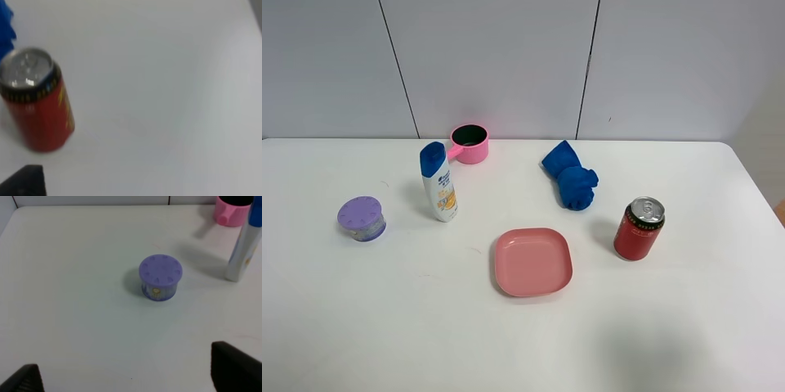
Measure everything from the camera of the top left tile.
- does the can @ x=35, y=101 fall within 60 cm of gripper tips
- Yes.
